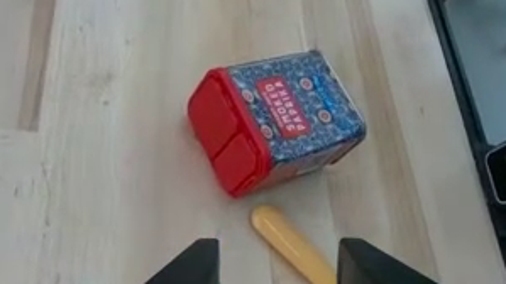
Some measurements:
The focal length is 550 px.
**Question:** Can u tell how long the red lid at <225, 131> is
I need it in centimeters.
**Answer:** 6.5 cm

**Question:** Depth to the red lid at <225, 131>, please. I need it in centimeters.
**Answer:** 29.8 cm

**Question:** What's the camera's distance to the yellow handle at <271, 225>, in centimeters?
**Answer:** 31.1 cm

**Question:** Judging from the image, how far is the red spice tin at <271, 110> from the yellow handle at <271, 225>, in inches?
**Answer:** 2.6 in

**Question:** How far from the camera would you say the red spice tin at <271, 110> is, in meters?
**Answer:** 0.301 m

